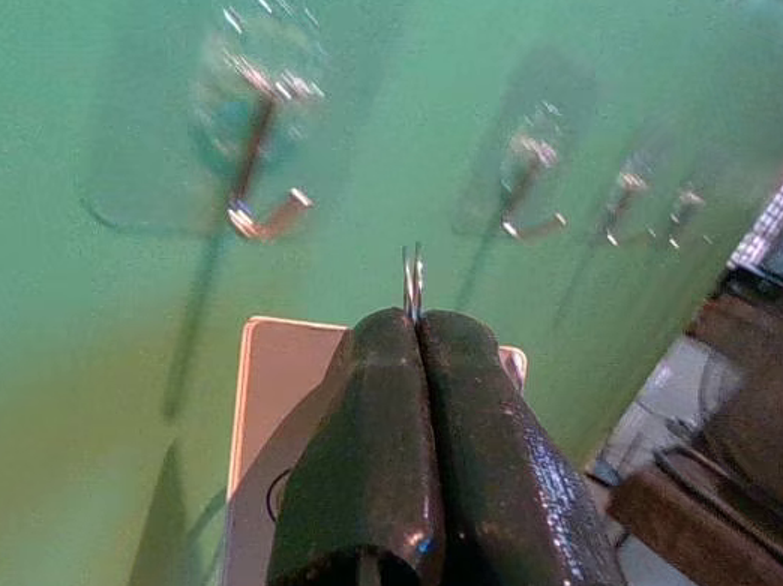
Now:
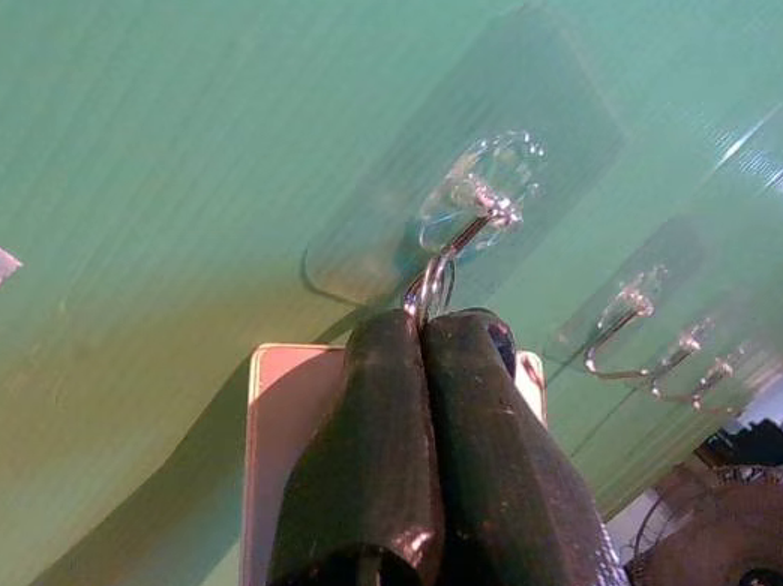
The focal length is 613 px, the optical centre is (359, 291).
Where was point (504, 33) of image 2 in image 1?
out of view
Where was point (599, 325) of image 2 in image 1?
[504, 185]
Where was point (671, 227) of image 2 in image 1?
[533, 58]
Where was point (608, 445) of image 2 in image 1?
[593, 310]
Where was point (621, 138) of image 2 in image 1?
out of view
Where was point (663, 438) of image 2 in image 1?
[659, 287]
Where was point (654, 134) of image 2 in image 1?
out of view
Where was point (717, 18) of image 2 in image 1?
out of view
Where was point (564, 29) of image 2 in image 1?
out of view
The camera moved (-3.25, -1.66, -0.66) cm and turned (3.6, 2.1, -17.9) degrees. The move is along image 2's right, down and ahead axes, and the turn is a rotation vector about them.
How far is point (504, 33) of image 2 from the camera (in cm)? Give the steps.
In image 1: out of view, so can't triangulate
Depth ≈ 9.2 cm
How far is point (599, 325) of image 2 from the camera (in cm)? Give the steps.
In image 1: (504, 185)
Lens distortion: small
Corrected for the turn = (504, 185) rotated by (-3.6, -2.1, 17.9) degrees = (499, 270)
Shift in x = 499 − 599 = -100 px
Pixels from centre = 499 − 359 = 140 px
Depth = (focal length × move right − pixels from centre × move ahead) / shift = (613 × (-3.25) − 140 × (-0.66)) / (-100) = (-1992.25 − (-92.4)) / (-100) = -1899.85 / (-100) = 19.0 cm
